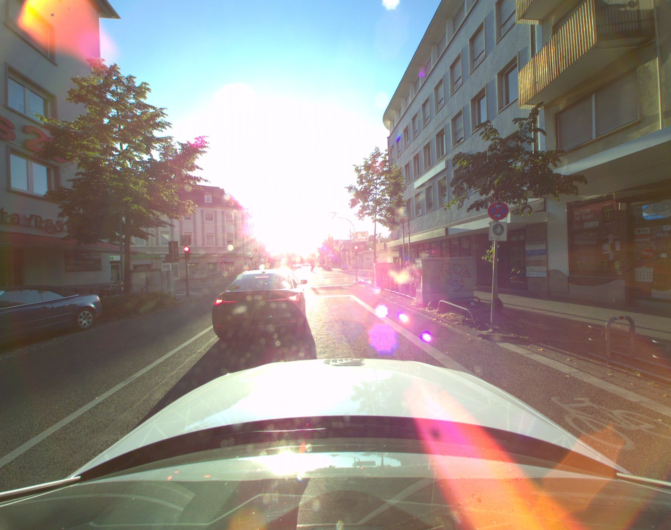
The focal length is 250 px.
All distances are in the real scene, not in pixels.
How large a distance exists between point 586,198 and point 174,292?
55.8 feet

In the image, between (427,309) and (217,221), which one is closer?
(427,309)

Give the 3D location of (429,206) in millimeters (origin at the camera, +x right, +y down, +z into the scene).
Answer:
(6566, -4141, 18486)

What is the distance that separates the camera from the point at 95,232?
9582mm

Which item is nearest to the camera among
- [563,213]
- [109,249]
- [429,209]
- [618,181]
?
[618,181]

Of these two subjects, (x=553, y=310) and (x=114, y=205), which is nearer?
(x=553, y=310)

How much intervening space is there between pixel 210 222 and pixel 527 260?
1599 inches

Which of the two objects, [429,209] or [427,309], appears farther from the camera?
[429,209]

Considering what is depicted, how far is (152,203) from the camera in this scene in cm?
966

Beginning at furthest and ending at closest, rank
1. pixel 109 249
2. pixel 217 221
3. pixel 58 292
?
pixel 217 221
pixel 109 249
pixel 58 292

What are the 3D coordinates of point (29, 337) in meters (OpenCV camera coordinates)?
(-6.97, 1.63, 5.62)

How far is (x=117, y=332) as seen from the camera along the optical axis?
659 centimetres

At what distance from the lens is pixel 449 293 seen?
29.5ft

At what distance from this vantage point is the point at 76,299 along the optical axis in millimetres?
6952

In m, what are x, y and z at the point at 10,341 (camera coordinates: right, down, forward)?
(-6.90, 1.60, 5.25)

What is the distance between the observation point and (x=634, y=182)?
22.5 feet

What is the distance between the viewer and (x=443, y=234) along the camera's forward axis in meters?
13.3

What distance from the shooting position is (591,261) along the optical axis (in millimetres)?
8048

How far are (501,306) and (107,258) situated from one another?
1885 cm

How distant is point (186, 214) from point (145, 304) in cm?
378

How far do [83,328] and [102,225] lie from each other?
16.2 feet

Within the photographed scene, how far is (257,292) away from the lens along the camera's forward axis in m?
4.68

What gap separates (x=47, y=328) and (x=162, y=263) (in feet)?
116
